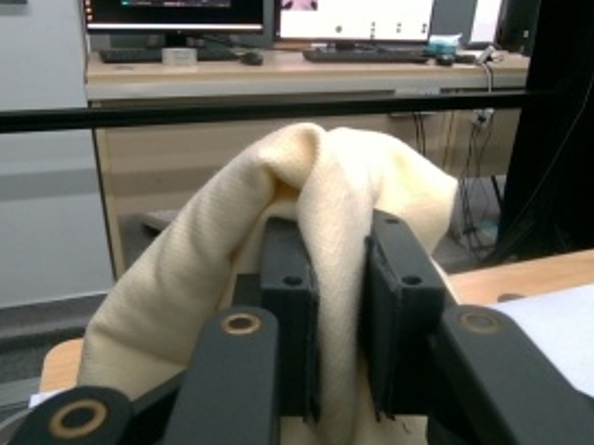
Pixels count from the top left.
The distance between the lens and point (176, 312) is thirteen centimetres.
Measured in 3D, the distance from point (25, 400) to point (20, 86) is eighty centimetres.
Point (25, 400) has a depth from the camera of one hundred twenty-one centimetres.
